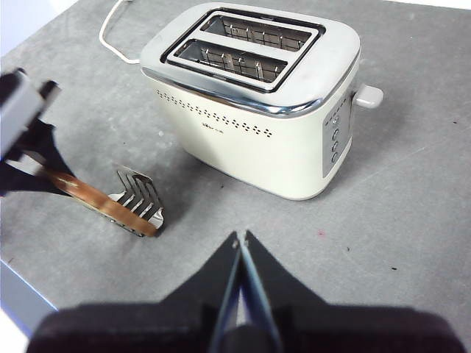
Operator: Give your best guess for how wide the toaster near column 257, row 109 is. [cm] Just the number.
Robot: 28.8
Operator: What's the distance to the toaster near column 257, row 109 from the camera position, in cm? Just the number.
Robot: 32.6
